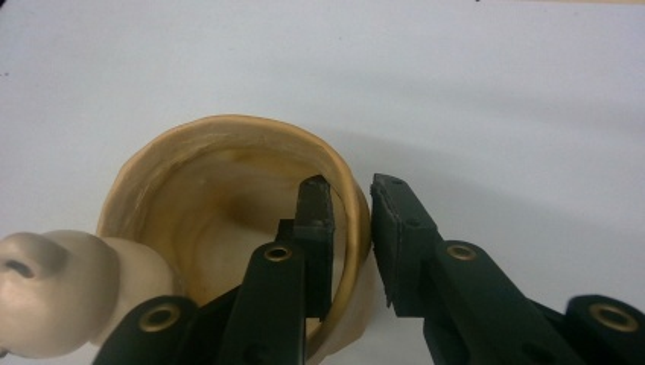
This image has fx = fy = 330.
The depth at the bear at (54, 294) is 7.2 cm.
The spot at pixel (610, 88) sits 14.2 cm from the camera.
The bear at (54, 294) lies at a distance from the spot at pixel (565, 161) of about 17.6 cm.
The spot at pixel (435, 280) and the spot at pixel (266, 111) differ in depth, and the closer of them is the spot at pixel (435, 280).
